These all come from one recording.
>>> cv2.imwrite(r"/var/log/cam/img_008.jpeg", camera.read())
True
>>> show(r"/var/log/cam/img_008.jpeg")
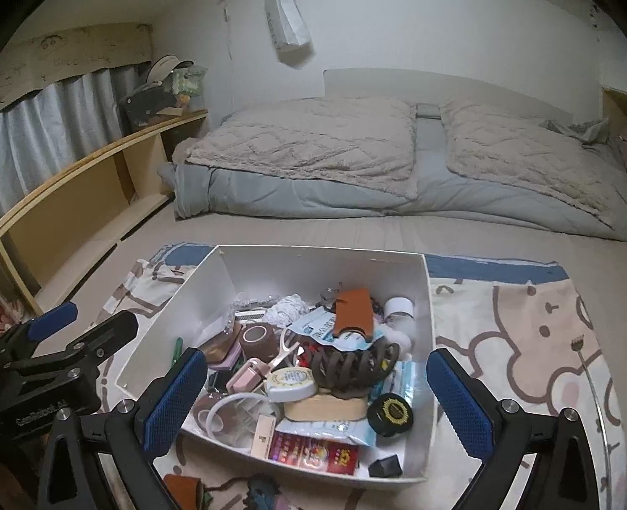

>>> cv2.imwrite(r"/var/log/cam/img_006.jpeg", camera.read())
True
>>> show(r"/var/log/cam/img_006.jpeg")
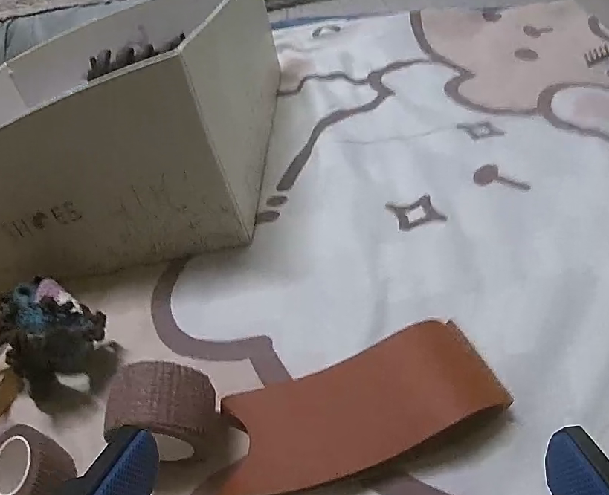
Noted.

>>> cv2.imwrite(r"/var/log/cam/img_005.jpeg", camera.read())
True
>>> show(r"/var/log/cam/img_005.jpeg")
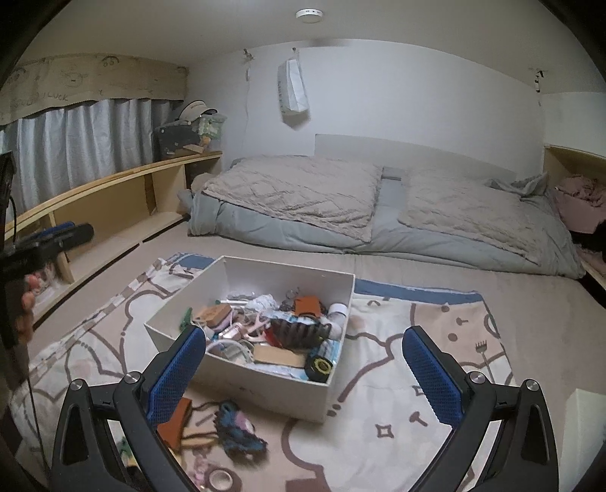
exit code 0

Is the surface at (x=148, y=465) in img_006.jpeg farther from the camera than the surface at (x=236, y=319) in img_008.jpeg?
No.
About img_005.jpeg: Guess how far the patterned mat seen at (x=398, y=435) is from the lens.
Approx. 25.2 centimetres.
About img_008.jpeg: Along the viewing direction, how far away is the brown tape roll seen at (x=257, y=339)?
Approx. 28.2 centimetres.
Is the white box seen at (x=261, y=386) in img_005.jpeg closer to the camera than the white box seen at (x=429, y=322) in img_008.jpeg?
No.
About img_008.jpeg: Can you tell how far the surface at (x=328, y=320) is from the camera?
Approx. 31.3 centimetres.
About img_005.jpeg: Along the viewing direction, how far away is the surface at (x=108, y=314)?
Approx. 41.7 centimetres.
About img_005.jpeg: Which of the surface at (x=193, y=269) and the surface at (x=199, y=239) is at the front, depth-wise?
The surface at (x=193, y=269).
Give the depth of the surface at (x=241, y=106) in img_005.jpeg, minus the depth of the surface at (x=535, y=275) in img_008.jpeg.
69.6 centimetres.
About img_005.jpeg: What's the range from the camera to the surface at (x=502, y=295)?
Approx. 54.6 centimetres.
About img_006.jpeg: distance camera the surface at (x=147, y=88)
Approx. 19.3 centimetres.
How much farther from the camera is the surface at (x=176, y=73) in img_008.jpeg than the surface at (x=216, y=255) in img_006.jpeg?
49.6 centimetres.
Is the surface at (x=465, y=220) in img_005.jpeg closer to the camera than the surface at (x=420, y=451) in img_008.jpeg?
No.
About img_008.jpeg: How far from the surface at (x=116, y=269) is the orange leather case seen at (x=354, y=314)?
Approx. 64.9 centimetres.
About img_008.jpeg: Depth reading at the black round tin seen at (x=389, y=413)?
Approx. 21.5 centimetres.
